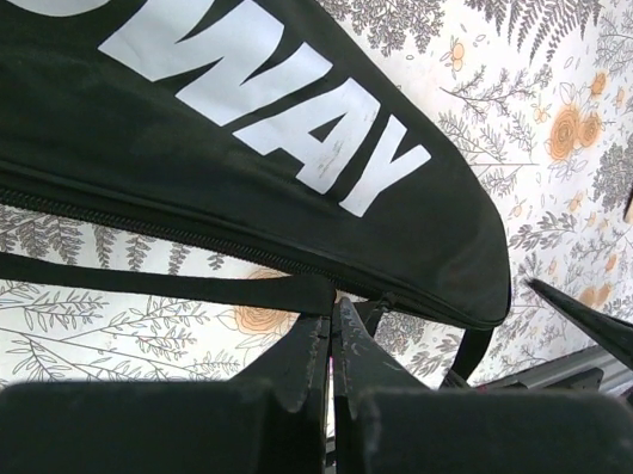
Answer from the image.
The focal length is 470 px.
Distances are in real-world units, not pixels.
- Please compute the straight-line distance between pixel x=198, y=316 and pixel x=262, y=337. A rough figure will do.
- 4cm
- Please compute the straight-line distance between pixel x=160, y=168 and pixel x=98, y=240. A rough figure will do.
- 5cm
- Please compute the straight-line distance between pixel x=561, y=68 and pixel x=497, y=177. A rough figure will do.
- 10cm
- How far is pixel x=198, y=316 from me, looking through this camera? A rough figure will do.
- 24cm
- Tell me how far into the scene pixel x=497, y=177 sits, measured from the camera. A rough figure will do.
- 35cm
- Estimate how far from the lens pixel x=561, y=68 is. A rough figure will do.
- 35cm
